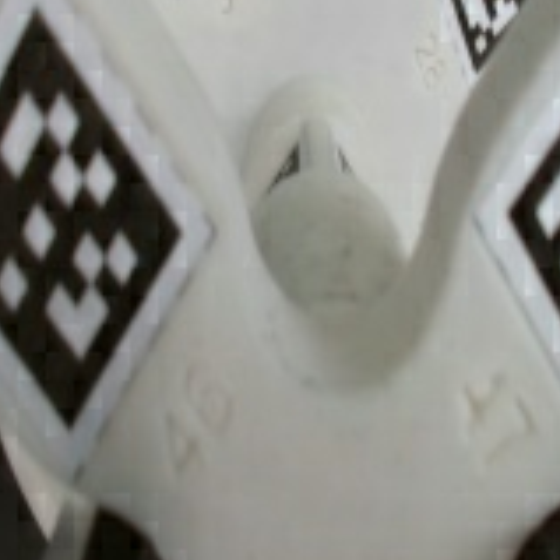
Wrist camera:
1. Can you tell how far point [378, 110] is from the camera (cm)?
about 13.9 centimetres
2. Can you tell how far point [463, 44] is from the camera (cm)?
about 13.5 centimetres
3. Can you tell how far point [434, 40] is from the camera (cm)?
about 13.5 centimetres
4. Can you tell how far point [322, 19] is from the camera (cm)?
about 13.4 centimetres
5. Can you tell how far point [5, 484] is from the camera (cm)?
about 20.0 centimetres
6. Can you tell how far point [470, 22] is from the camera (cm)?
about 13.4 centimetres
